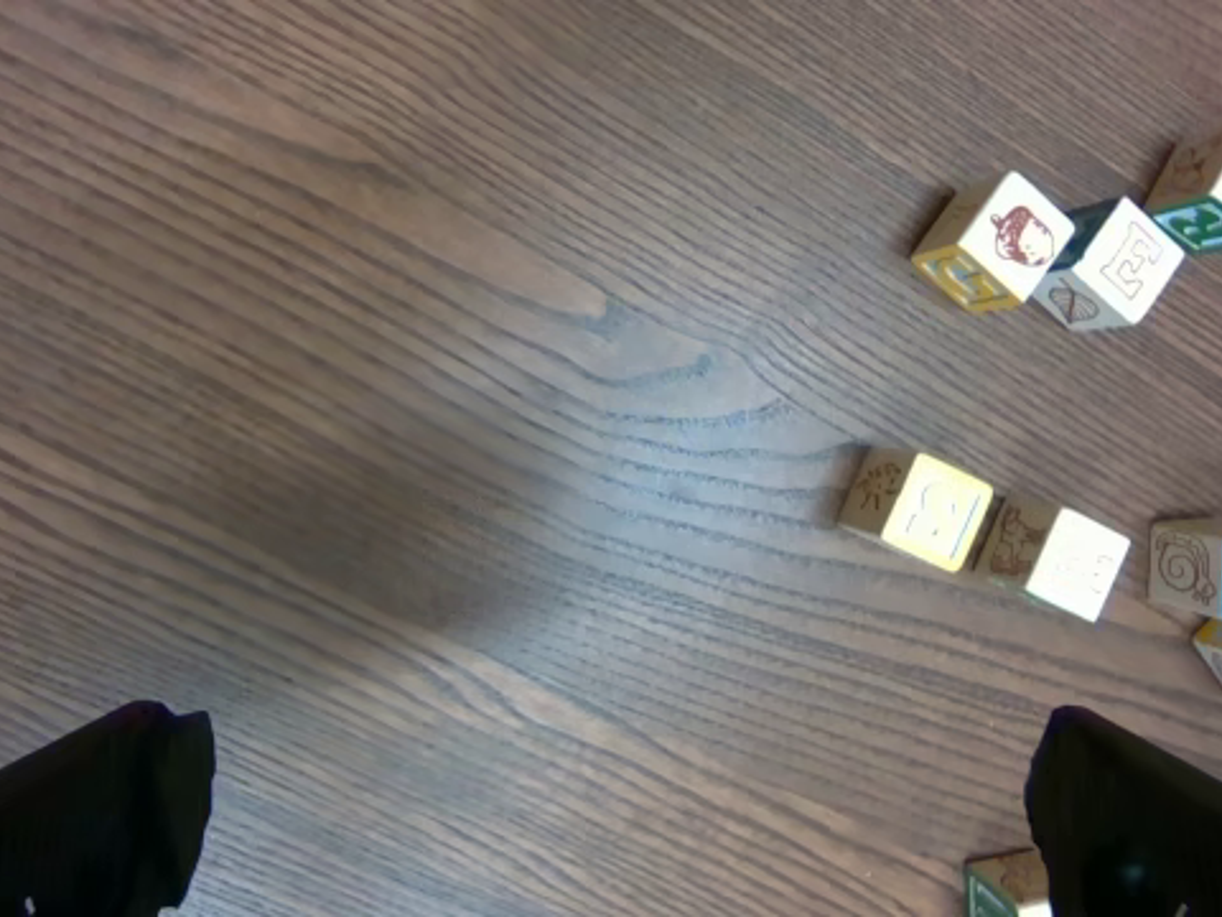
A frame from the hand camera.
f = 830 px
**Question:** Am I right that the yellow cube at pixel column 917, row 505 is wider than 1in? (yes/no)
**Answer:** Yes.

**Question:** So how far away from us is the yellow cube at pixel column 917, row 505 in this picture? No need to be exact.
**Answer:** About 26cm.

